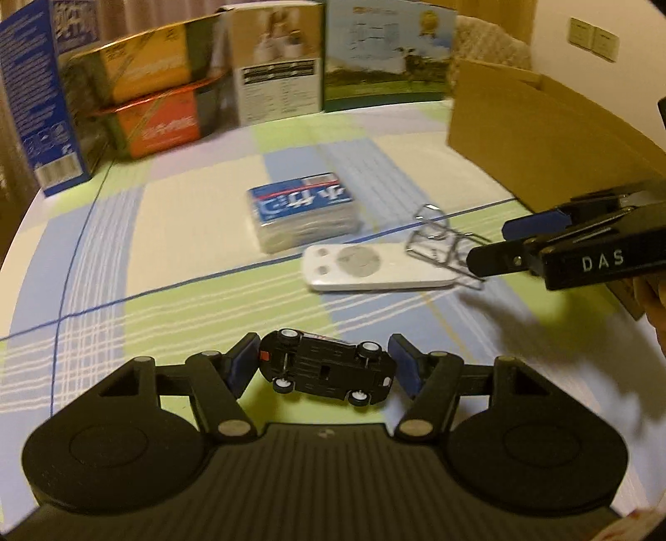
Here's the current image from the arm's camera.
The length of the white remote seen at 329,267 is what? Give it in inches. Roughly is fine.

Probably 4 inches.

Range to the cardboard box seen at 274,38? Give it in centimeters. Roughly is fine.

Roughly 33 centimeters from the viewpoint.

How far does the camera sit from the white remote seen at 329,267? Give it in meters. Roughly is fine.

I'd estimate 0.22 meters.

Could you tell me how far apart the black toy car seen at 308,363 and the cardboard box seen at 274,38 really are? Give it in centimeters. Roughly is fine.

~40 centimeters

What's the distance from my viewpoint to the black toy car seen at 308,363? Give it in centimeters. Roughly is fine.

I'd say 14 centimeters.

